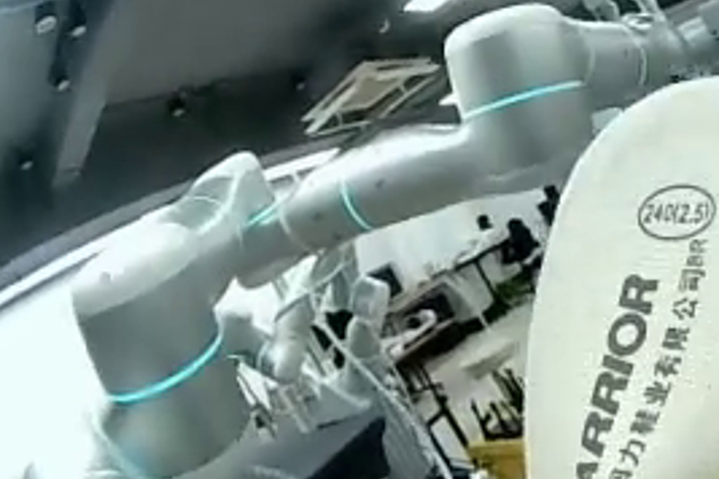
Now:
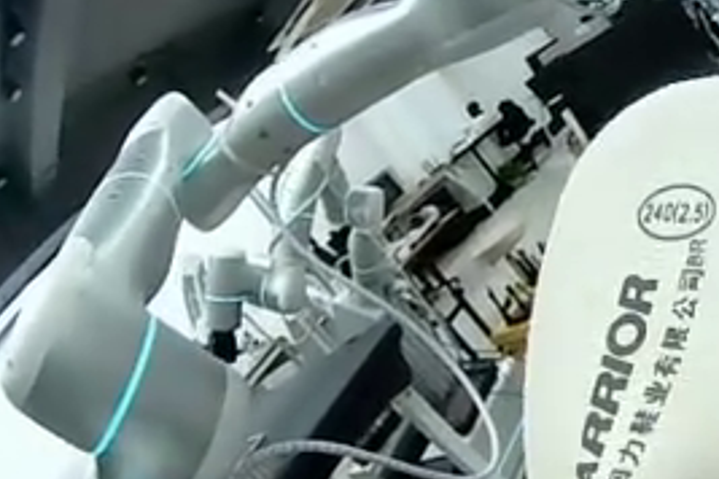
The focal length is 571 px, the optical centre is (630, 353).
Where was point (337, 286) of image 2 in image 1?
[329, 368]
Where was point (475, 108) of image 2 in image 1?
[484, 222]
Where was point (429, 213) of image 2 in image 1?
[426, 317]
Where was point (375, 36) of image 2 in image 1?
[433, 157]
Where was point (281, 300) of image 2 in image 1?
[277, 368]
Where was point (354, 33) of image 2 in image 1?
[413, 148]
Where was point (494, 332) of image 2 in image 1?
[470, 444]
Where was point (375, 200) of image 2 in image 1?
[381, 294]
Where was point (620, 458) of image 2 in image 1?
moved
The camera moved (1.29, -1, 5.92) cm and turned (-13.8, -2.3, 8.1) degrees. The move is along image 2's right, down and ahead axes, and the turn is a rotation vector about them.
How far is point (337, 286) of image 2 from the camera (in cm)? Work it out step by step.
Match in image 1: (329, 368)
Lens distortion: too large to triangulate
Depth by eye: about 180.9 cm
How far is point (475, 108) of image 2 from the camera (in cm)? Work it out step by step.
Match in image 1: (484, 222)
Lens distortion: too large to triangulate
Depth by eye: about 594.1 cm
